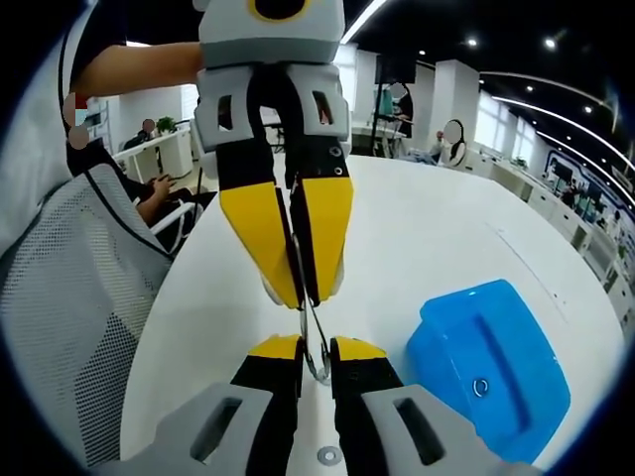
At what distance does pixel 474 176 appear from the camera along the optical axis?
76.1cm

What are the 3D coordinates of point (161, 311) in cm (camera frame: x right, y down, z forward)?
(-15.8, 6.9, 15.7)

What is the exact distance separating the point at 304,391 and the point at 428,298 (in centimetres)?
15.4

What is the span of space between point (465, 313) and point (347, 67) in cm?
465.2

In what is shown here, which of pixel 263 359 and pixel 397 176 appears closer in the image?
pixel 263 359

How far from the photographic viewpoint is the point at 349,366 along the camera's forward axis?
7.5cm

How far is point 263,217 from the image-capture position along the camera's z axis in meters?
0.069

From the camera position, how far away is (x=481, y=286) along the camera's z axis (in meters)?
0.142

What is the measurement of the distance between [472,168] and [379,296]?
3687 mm

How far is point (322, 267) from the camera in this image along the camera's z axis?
0.244ft

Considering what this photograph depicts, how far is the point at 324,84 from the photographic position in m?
0.089

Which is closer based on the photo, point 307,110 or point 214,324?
point 307,110

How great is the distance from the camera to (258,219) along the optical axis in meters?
0.069

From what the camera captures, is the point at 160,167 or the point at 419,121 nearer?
the point at 160,167

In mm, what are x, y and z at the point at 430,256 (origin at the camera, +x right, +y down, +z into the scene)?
(150, 18, 257)

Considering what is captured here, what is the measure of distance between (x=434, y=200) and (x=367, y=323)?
1.207 feet

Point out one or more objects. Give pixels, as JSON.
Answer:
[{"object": "mesh chair", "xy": [69, 328]}]

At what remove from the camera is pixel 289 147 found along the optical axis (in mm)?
84
